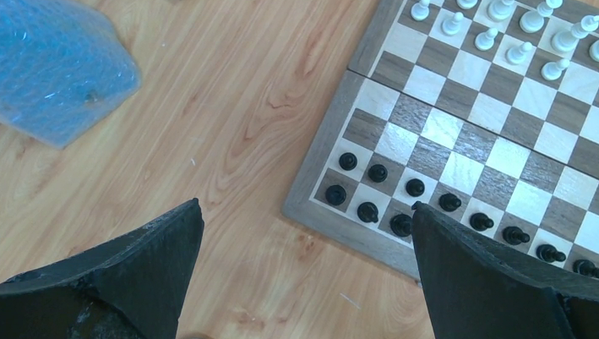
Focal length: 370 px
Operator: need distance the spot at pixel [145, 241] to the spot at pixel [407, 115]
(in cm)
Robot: approximately 26.9 cm
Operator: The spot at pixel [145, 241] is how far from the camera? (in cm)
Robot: approximately 10.0 cm
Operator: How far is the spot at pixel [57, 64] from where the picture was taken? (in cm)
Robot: approximately 28.6 cm
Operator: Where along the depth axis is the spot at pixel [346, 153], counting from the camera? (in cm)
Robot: approximately 32.2 cm
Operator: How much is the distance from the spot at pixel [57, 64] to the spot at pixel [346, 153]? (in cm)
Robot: approximately 24.2 cm
